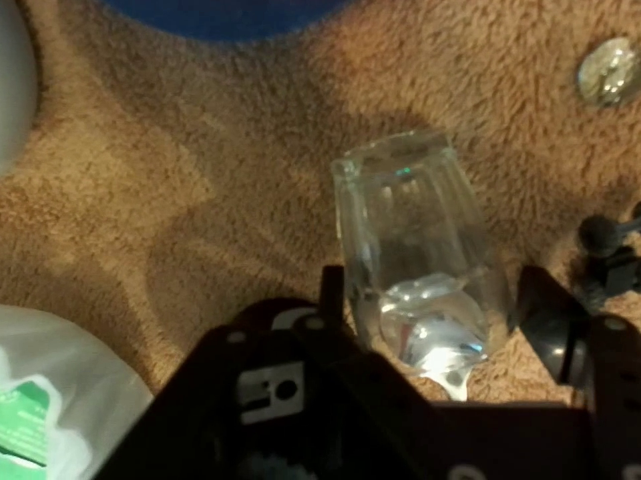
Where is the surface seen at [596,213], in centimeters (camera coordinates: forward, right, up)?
(15.7, 9.1, 0.9)

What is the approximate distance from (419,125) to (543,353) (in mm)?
79

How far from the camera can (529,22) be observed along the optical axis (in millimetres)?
135

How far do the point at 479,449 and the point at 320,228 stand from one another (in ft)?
0.352

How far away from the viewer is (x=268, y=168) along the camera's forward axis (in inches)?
6.47

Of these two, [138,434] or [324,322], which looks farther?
[324,322]

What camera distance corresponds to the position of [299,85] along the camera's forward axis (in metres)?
0.151

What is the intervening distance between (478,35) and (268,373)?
0.108 meters

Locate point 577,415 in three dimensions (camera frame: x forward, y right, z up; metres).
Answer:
(0.091, 0.049, -0.033)

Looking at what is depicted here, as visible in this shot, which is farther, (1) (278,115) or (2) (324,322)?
(1) (278,115)

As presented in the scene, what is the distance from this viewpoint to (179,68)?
0.510 ft

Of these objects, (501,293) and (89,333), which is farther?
(89,333)

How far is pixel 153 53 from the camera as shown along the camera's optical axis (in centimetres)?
15.4

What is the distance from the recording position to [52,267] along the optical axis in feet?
0.642

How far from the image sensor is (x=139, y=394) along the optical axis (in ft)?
0.638

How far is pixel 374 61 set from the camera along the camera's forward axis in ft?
0.477
